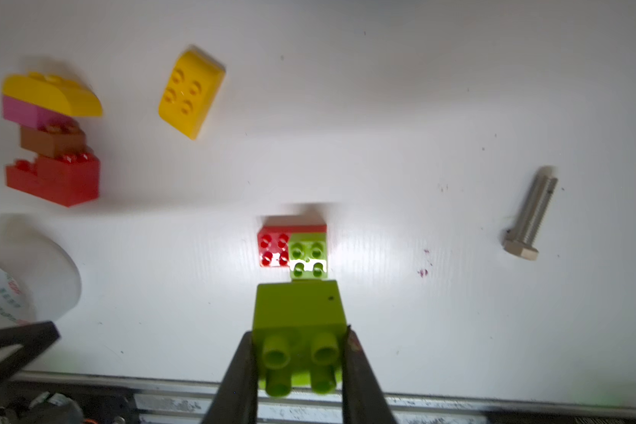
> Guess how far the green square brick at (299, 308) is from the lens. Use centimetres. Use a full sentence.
The camera sees the green square brick at (299, 308) at a depth of 8.9 centimetres.
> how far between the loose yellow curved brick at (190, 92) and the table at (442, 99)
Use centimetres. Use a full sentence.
The straight-line distance between the loose yellow curved brick at (190, 92) and the table at (442, 99) is 20.7 centimetres.
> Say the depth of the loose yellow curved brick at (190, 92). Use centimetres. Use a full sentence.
Seen from the camera, the loose yellow curved brick at (190, 92) lies at a depth of 21.0 centimetres.
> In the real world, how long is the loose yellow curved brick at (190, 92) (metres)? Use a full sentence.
End to end, the loose yellow curved brick at (190, 92) spans about 0.066 metres.
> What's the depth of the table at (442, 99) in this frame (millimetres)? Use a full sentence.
The distance between the lens and the table at (442, 99) is 211 millimetres.
